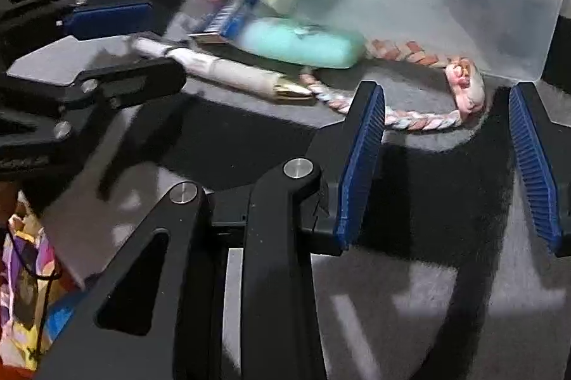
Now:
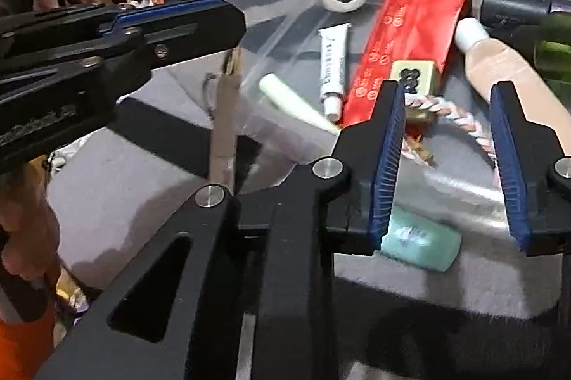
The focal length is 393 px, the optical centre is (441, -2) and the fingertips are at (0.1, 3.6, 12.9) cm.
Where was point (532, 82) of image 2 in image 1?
out of view
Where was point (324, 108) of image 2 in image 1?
out of view
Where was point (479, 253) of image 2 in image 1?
[395, 69]
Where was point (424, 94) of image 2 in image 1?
out of view
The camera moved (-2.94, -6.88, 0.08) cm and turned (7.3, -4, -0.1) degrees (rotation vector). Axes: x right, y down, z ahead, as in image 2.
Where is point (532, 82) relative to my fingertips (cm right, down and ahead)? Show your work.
Match in image 1: out of view, so can't triangulate
Estimated depth ≈ 19.8 cm
Right of the camera ≈ 4.7 cm
Down from the camera ≈ 4.4 cm
From the fingertips = (right, down, depth) - fingertips = (4.7, 4.4, 19.8) - (0.1, 3.6, 12.9) = (4.6, 0.8, 6.9) cm
Would closing now pinch that exact spot? no
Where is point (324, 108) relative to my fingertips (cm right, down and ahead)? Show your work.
Match in image 1: out of view, so can't triangulate
Estimated depth ≈ 21.9 cm
Right of the camera ≈ -7.0 cm
Down from the camera ≈ 6.5 cm
From the fingertips = (right, down, depth) - fingertips = (-7.0, 6.5, 21.9) - (0.1, 3.6, 12.9) = (-7.1, 2.9, 9.0) cm
Would closing now pinch that exact spot? no
